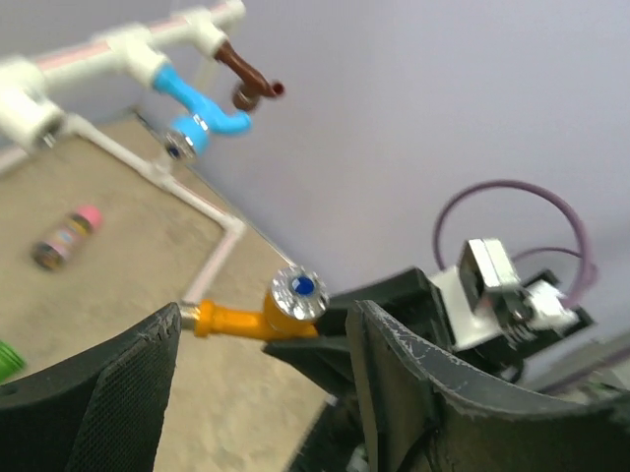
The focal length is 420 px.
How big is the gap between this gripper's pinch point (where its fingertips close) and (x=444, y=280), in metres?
0.210

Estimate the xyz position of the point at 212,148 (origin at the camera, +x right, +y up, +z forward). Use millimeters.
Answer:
(-230, 194, 935)

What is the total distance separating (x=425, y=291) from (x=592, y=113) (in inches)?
19.25

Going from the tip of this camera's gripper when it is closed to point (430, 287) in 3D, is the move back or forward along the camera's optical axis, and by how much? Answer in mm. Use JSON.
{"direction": "forward", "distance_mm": 170}

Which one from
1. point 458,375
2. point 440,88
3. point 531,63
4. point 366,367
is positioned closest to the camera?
point 458,375

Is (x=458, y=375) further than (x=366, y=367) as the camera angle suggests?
No

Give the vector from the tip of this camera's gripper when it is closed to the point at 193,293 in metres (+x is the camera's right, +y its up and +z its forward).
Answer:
(-0.190, -0.070, 0.552)

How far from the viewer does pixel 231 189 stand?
0.953 meters

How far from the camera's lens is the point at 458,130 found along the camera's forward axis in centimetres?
70.3

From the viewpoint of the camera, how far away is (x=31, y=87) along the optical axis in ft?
0.894

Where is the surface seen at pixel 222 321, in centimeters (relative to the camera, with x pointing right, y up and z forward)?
(-6.2, -5.7, 28.1)

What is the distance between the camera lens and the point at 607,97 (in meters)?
0.605

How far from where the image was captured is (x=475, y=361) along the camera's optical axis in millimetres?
341

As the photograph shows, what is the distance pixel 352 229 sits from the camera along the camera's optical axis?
2.823 ft

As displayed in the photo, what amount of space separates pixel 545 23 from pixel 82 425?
0.720m

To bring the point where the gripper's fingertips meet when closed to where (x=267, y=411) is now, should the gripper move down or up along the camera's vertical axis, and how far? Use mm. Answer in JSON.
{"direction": "down", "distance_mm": 249}

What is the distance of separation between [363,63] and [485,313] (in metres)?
0.555

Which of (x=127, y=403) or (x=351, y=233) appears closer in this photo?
(x=127, y=403)

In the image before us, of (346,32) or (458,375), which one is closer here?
(458,375)

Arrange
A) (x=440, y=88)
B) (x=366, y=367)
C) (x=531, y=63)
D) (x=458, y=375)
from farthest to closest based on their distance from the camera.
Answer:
(x=440, y=88)
(x=531, y=63)
(x=366, y=367)
(x=458, y=375)

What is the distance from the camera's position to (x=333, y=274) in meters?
0.923

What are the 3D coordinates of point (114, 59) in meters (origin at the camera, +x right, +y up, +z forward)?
(-0.179, 0.157, 0.367)

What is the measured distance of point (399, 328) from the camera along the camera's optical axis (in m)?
0.118

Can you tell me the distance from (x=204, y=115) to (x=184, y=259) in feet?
1.342

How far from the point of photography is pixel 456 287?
31.6 centimetres

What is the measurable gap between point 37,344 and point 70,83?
1.231 feet

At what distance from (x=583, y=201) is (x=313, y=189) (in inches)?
18.17
